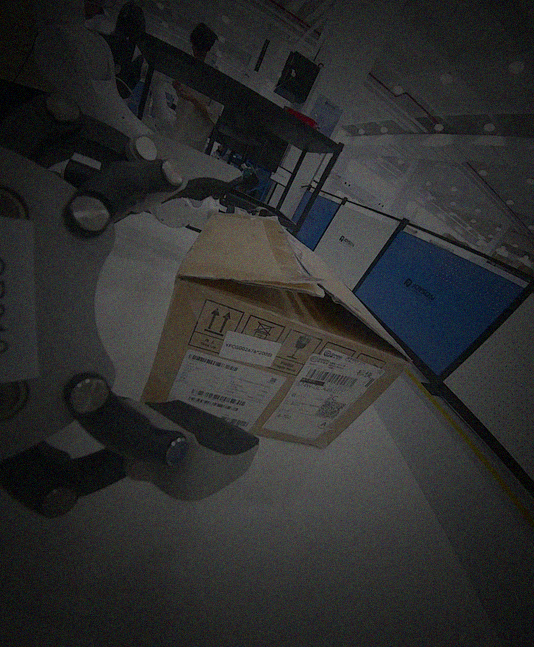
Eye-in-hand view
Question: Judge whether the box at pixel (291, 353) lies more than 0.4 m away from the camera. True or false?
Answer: False.

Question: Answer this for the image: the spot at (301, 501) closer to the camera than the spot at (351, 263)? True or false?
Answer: True.

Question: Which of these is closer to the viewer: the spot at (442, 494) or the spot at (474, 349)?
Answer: The spot at (442, 494).

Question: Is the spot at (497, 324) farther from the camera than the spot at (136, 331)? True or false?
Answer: True.

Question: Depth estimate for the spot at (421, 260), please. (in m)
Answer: Roughly 2.43 m.

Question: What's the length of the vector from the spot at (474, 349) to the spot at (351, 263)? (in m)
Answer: Roughly 1.78 m.

